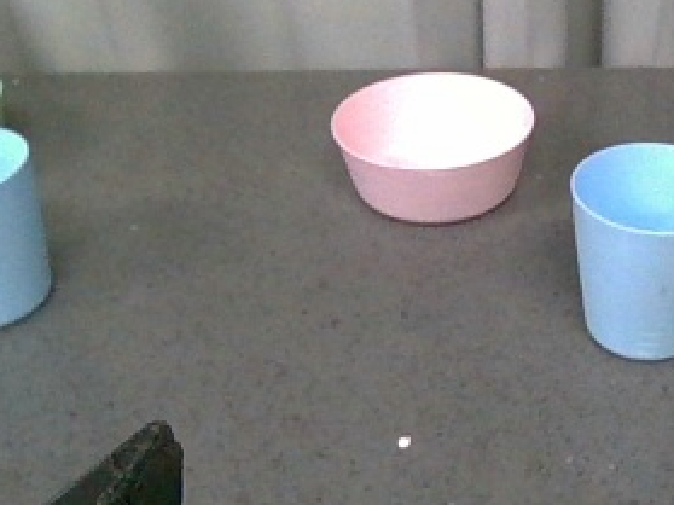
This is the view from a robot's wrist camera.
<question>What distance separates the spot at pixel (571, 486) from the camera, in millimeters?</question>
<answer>387</answer>
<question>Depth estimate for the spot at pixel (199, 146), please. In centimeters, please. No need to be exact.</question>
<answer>66</answer>
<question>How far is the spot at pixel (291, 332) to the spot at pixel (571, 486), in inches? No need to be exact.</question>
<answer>7</answer>
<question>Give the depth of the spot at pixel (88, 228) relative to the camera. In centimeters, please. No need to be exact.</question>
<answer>59</answer>
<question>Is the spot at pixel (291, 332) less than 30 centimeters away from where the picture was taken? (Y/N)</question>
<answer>N</answer>
